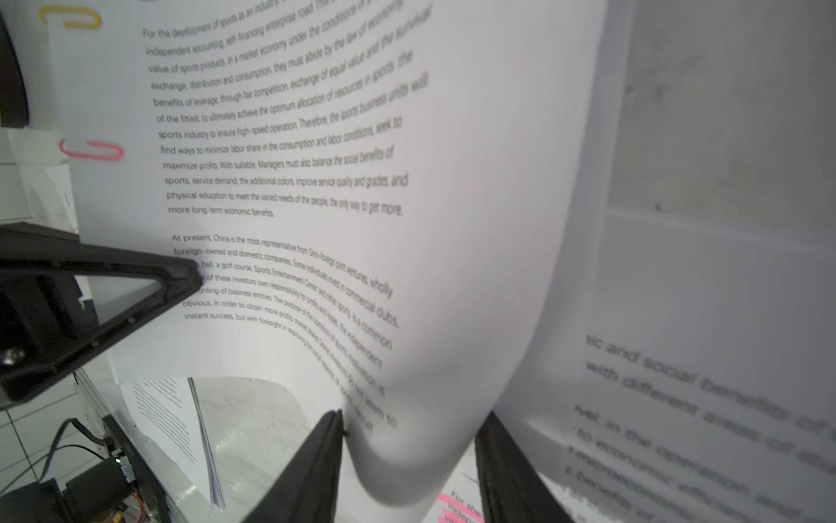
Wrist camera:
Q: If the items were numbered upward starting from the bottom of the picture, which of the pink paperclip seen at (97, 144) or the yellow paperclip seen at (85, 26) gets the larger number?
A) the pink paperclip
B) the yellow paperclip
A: B
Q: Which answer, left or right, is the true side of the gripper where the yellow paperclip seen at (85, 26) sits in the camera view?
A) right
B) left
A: B
